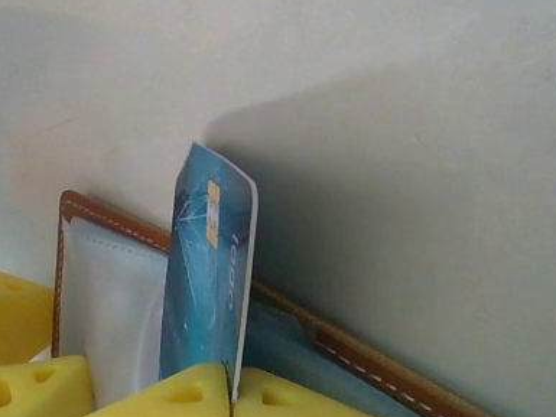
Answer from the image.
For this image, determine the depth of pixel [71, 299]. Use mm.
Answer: 157 mm
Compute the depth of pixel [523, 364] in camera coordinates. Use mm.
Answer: 78 mm
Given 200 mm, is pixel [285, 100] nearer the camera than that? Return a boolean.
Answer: True
